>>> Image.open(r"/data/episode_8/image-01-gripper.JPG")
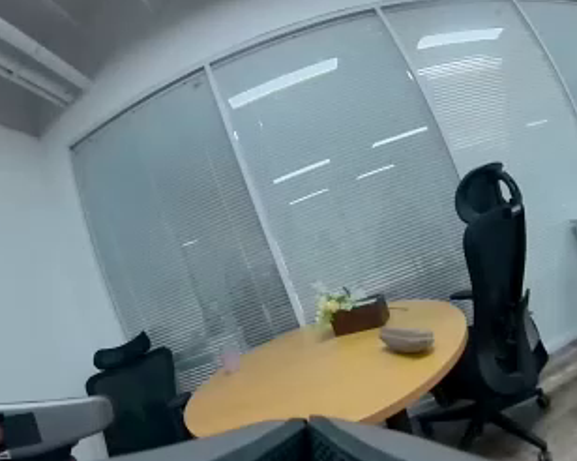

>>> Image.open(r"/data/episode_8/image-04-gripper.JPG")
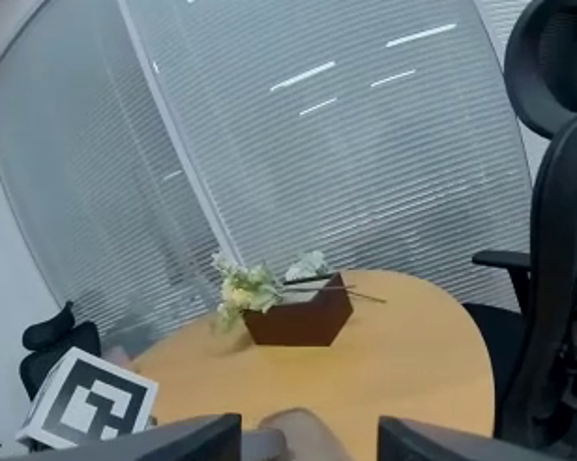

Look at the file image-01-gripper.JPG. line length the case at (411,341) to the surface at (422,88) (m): 1.5
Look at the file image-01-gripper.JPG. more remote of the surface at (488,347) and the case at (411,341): surface at (488,347)
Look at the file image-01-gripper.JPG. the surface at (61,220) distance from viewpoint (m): 1.6
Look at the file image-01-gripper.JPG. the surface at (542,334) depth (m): 1.3
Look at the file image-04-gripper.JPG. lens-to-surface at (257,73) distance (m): 0.9
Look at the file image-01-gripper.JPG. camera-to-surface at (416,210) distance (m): 1.4
